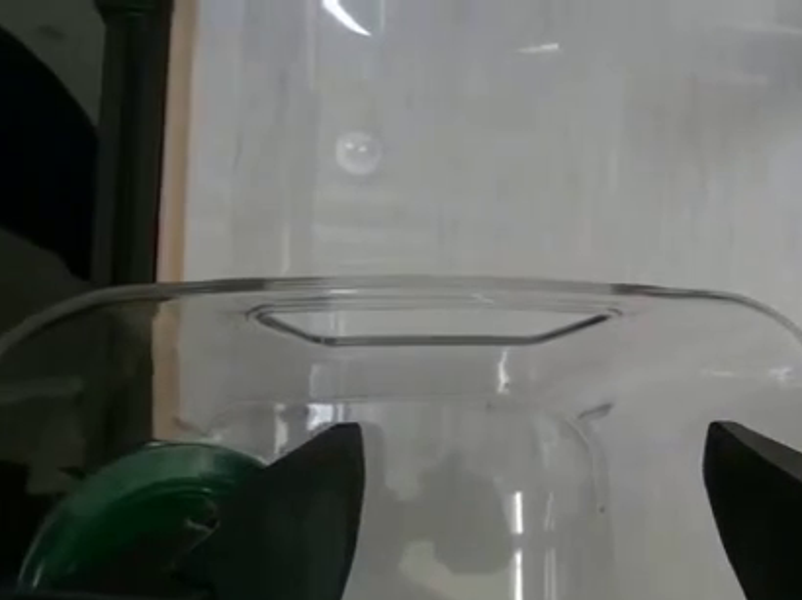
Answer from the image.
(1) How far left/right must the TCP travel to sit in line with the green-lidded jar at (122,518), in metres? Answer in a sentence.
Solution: The left/right gap between the gripper fingers and the green-lidded jar at (122,518) measures 0.065 m to the left.
